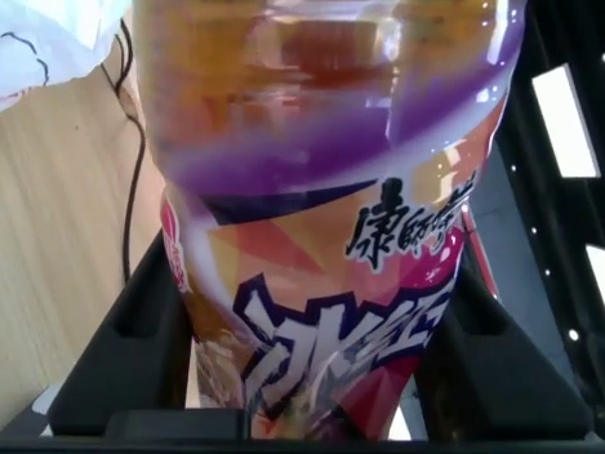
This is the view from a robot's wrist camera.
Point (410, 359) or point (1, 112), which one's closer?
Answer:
Point (410, 359) is closer to the camera.
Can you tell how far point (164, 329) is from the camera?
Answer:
About 7.7 centimetres.
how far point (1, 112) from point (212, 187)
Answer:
My estimate is 27.3 centimetres.
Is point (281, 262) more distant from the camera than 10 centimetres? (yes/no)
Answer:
No.
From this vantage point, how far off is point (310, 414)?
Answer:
Approximately 8.6 centimetres.
